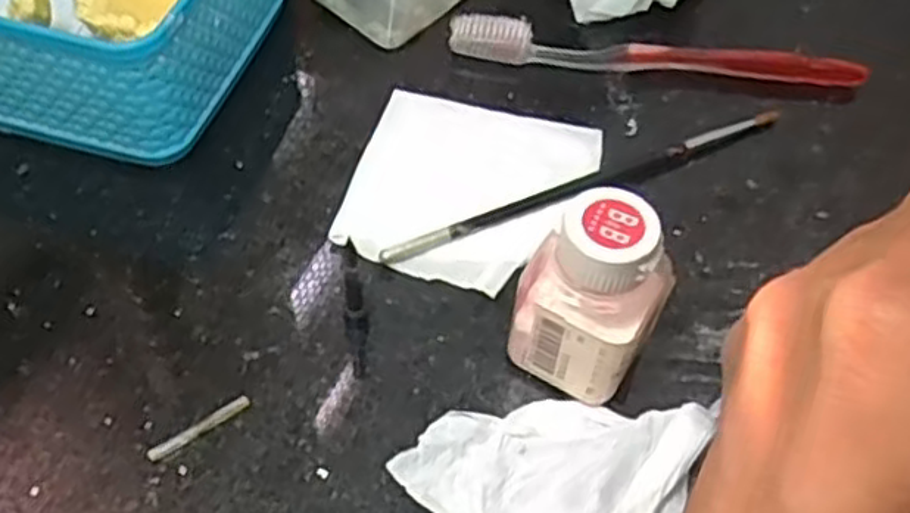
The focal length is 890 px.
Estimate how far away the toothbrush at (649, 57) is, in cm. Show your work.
Edge pixels: (448, 34), (861, 85)
Actual size across the view ≈ 19.1 cm
Apparent size = √((861 − 448)² + (85 − 34)²) = 416 px
Depth = focal length × actual size / apparent size = 890 × 19.1 / 416 = 40.9 cm
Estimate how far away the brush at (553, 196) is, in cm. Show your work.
Edge pixels: (379, 262), (777, 118)
Actual size across the view ≈ 17.2 cm
Apparent size = √((777 − 379)² + (262 − 118)²) = 423 px
Depth = focal length × actual size / apparent size = 890 × 17.2 / 423 = 36.2 cm
